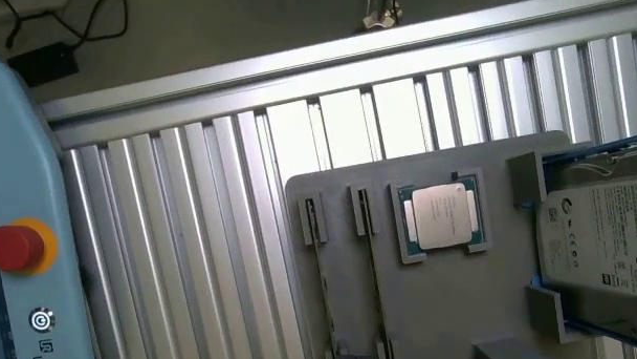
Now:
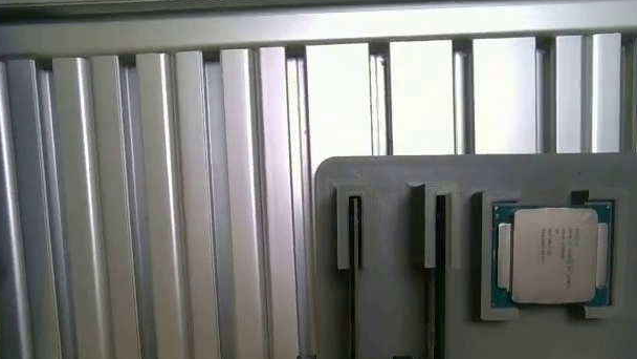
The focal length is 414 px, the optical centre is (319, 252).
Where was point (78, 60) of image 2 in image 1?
[123, 140]
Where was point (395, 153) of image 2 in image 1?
[333, 167]
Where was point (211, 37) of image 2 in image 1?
[204, 111]
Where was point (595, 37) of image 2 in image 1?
[451, 72]
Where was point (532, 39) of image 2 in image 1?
[411, 79]
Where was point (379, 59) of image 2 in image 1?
[316, 106]
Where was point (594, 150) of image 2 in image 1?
[464, 144]
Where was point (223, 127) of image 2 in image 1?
[222, 168]
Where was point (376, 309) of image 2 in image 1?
[338, 268]
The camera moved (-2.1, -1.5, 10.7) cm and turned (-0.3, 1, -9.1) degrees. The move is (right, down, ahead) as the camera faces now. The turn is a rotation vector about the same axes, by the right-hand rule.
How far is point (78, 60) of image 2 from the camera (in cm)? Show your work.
In image 1: (123, 140)
Lens distortion: small
Without the rotation = (123, 140) rotated by (0.3, -1, 9.1) degrees = (134, 106)
Parallax in x = 134 - 78 = 56 px
Pixels from centre = 134 - 319 = -185 px
Depth = (focal length · move right - pixels from centre · move ahead) / parallax = (414 · (-2.1) - (-185) · 10.7) / 56 = (-869.4 - (-1979.5)) / 56 = 1110.1 / 56 = 19.8 cm
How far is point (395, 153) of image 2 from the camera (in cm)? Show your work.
In image 1: (333, 167)
Lens distortion: small
Without the rotation = (333, 167) rotated by (0.3, -1, 9.1) degrees = (339, 168)
Parallax in x = 339 - 395 = -56 px
Pixels from centre = 339 - 319 = 20 px
Depth = (focal length · move right - pixels from centre · move ahead) / parallax = (414 · (-2.1) - 20 · 10.7) / (-56) = (-869.4 - 214) / (-56) = -1083.4 / (-56) = 19.3 cm
